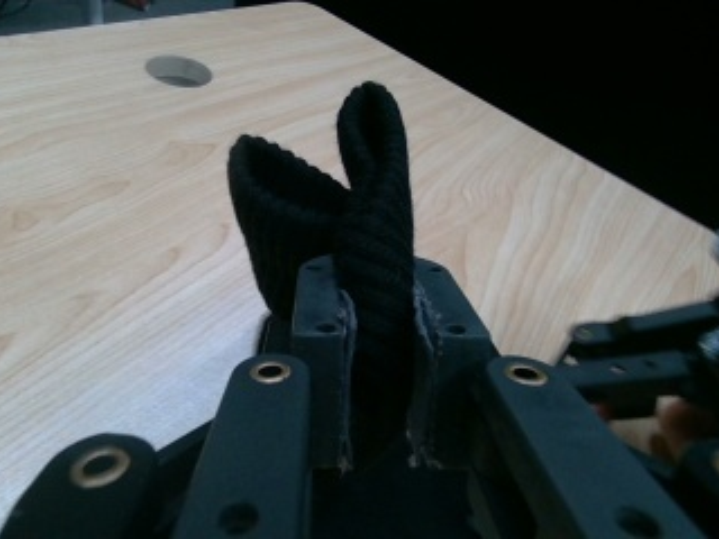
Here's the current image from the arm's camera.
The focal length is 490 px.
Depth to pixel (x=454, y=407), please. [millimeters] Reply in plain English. Pixel (x=454, y=407) sits 83 mm from the camera.
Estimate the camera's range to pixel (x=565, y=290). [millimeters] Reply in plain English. The distance between the camera and pixel (x=565, y=290) comes out to 318 mm.
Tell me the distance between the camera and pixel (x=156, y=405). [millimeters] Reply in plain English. The camera is separated from pixel (x=156, y=405) by 184 mm.
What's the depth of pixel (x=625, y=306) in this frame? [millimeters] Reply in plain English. The range from the camera to pixel (x=625, y=306) is 326 mm.
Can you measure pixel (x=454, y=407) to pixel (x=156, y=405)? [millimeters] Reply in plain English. The distance separating pixel (x=454, y=407) and pixel (x=156, y=405) is roughly 143 mm.
